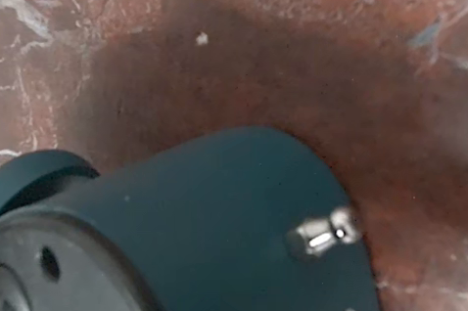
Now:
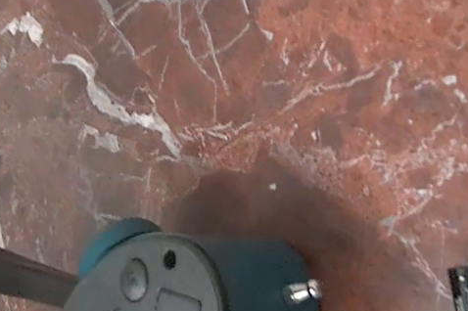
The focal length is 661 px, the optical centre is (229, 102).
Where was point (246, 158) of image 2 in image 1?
[147, 6]
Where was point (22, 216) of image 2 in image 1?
out of view
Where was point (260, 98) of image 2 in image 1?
out of view
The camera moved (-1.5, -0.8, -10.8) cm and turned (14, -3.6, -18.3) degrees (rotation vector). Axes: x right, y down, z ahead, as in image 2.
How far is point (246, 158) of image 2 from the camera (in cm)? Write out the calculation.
In image 1: (147, 6)
Lens distortion: small, but non-square pixels can throw off triangulation
Estimated depth ~ 26.3 cm
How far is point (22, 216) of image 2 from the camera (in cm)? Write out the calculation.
In image 1: out of view, so can't triangulate
Estimated depth ~ 37.8 cm
